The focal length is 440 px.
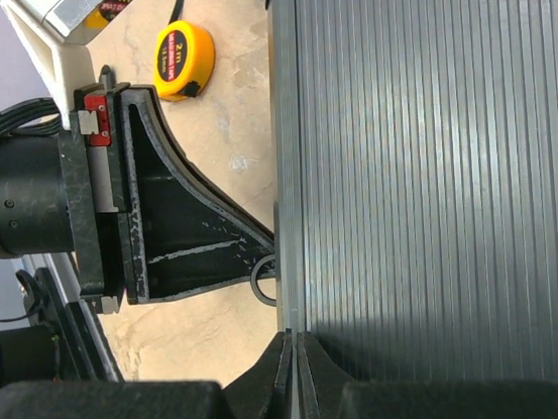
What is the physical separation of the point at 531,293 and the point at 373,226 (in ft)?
0.155

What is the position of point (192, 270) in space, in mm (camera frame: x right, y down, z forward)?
(-44, 31, 224)

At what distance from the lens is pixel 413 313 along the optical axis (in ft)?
0.408

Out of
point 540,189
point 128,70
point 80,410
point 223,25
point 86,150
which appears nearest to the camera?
point 80,410

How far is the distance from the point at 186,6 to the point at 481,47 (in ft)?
1.036

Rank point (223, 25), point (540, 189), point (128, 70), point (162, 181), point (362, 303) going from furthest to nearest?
1. point (128, 70)
2. point (223, 25)
3. point (162, 181)
4. point (362, 303)
5. point (540, 189)

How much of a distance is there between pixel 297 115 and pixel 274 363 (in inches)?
3.39

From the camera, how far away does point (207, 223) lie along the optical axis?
0.720ft

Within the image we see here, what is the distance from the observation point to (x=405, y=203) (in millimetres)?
129

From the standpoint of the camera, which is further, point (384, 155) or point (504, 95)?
point (384, 155)

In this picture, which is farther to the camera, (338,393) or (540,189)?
(540,189)

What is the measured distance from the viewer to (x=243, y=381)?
9.1 centimetres

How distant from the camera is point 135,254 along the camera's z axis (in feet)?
0.670

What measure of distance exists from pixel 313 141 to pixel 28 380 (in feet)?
1.475

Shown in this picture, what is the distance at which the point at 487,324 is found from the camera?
11.2 cm

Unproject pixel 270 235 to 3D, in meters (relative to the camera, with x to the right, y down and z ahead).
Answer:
(-0.004, 0.014, 0.235)

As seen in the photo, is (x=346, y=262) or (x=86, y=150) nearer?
(x=346, y=262)

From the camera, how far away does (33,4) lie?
6.45 inches

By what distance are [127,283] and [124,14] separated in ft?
1.107

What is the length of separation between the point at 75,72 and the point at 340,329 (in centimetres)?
14.4

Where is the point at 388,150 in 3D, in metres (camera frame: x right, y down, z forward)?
(0.034, -0.018, 0.134)

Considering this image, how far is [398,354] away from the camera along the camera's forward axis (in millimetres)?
126

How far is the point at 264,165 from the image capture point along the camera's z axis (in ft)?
1.006
